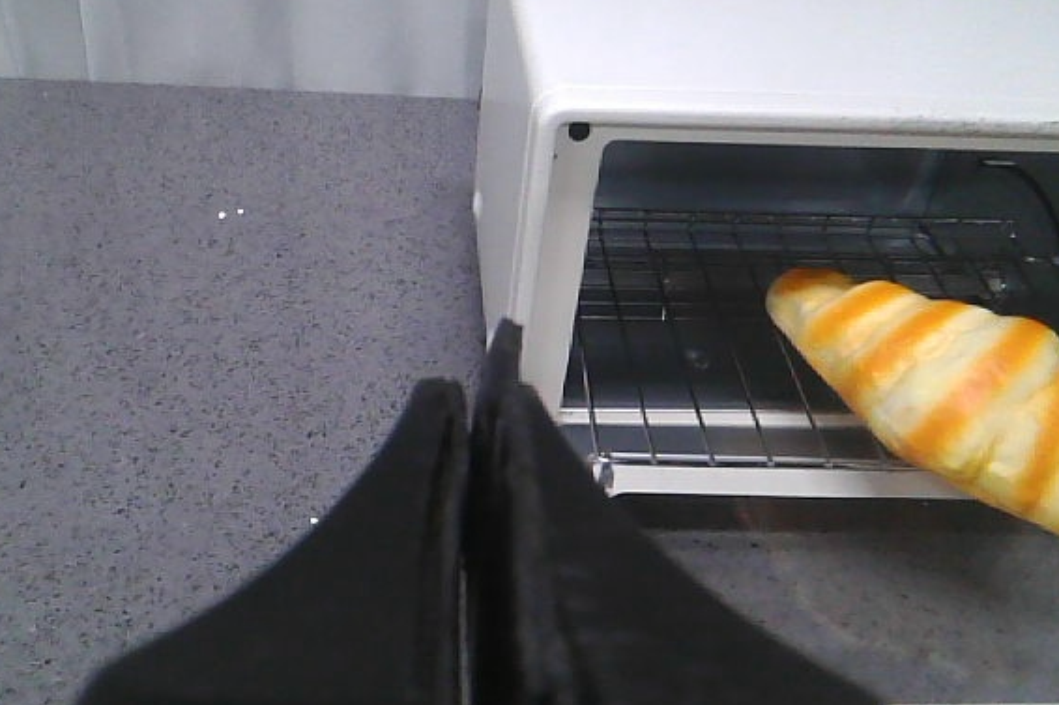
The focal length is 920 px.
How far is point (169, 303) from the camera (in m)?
0.523
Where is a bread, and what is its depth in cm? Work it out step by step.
Position in the image: (966, 389)
Edges: (905, 459), (971, 306)
Span in pixels = sqrt((971 - 905)^2 + (459 - 306)^2) = 167 px
Real span ≈ 6.6 cm
Distance from the camera = focal length * real span / span in pixels = 920 * 6.6 / 167 = 36.4 cm
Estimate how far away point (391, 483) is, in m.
0.090
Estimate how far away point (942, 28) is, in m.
0.382
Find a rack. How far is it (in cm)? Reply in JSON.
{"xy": [638, 399], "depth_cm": 43.3}
